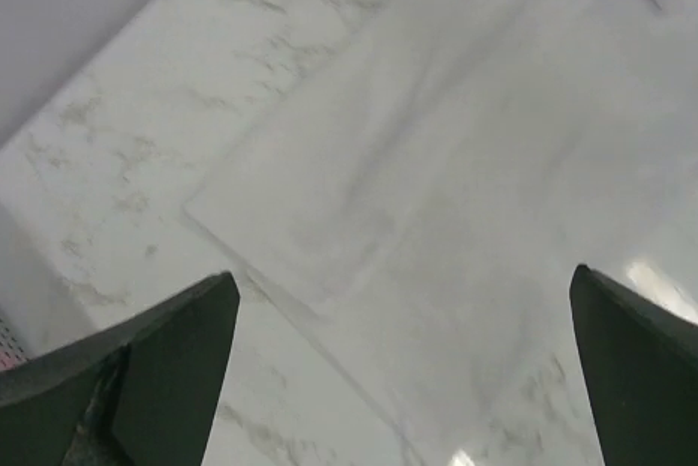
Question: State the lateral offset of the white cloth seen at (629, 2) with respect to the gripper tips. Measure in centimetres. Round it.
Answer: For the white cloth seen at (629, 2): 18cm to the right.

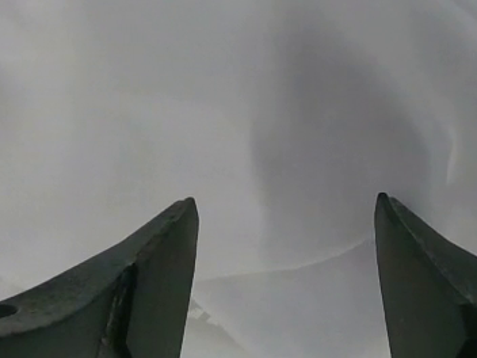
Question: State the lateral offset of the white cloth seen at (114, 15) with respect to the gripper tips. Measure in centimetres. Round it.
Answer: For the white cloth seen at (114, 15): 6cm to the left.

